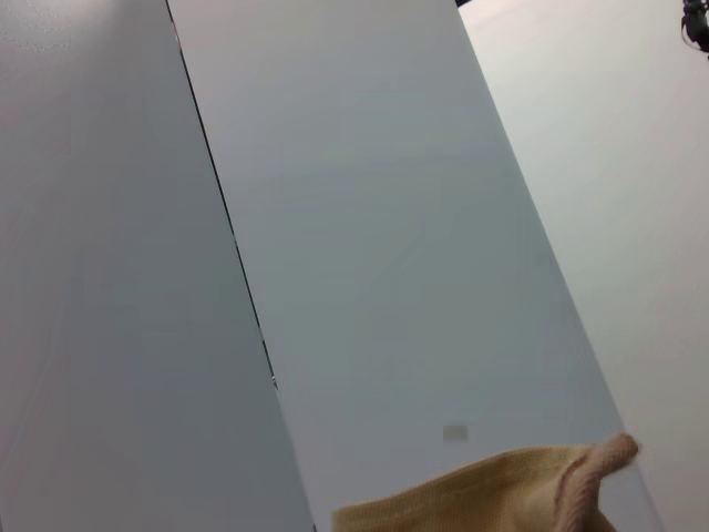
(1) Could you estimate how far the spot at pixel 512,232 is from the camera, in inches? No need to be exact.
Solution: 35 inches
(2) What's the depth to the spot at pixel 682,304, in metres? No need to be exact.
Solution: 1.70 metres
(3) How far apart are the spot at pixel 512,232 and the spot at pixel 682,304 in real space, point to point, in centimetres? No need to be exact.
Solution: 103 centimetres
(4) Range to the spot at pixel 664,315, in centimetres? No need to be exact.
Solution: 173 centimetres
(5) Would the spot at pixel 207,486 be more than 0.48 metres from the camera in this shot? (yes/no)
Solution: Yes
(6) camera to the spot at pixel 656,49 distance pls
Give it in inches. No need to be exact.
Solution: 69 inches
